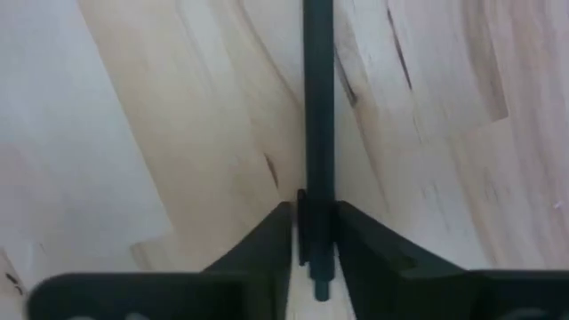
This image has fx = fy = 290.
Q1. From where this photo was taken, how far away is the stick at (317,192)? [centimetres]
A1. Around 9.1 centimeters.

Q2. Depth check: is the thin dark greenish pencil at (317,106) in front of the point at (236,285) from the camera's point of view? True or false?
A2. False.

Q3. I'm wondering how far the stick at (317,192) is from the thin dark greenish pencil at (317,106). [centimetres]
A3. Around 2.7 centimeters.

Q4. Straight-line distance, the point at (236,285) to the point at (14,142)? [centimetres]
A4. Around 10.9 centimeters.

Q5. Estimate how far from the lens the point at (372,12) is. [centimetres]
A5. Around 8.6 centimeters.

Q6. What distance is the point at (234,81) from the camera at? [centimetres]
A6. Around 9.1 centimeters.

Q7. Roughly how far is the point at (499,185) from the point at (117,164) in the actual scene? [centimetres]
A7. Around 12.8 centimeters.

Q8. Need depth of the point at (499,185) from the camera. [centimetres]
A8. Around 9.4 centimeters.

